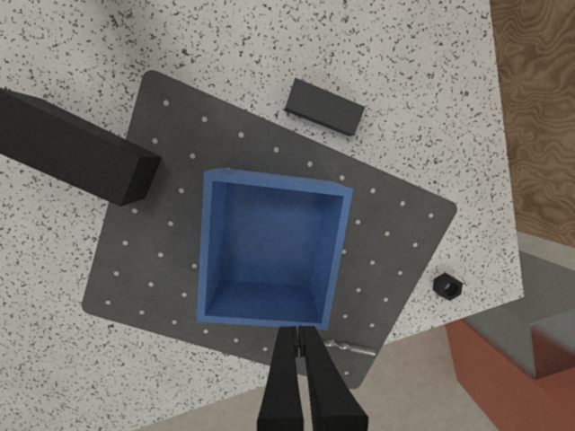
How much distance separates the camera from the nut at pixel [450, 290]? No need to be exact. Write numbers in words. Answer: Thirty-six centimetres
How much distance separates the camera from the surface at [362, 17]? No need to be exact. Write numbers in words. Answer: Twenty-eight centimetres
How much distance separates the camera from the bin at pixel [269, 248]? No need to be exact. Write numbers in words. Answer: Thirty-three centimetres
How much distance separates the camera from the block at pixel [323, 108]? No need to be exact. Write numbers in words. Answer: Twenty-eight centimetres
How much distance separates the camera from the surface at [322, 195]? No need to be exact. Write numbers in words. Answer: Thirty-two centimetres
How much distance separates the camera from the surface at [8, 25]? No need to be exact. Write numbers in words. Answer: Twenty-six centimetres
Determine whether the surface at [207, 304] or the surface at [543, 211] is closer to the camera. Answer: The surface at [207, 304]
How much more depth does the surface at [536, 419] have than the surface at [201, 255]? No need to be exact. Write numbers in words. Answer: Seventy-three centimetres
